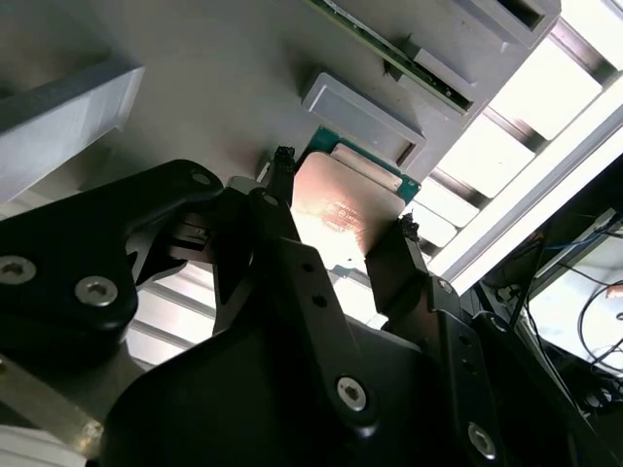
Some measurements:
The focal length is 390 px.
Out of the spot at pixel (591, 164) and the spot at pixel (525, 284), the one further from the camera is the spot at pixel (525, 284).
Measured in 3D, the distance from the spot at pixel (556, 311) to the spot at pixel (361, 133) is 54.0 inches.
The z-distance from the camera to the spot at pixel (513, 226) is 8.8 inches.
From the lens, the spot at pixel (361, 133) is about 6.9 inches away.
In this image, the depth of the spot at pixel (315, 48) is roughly 6.5 inches.
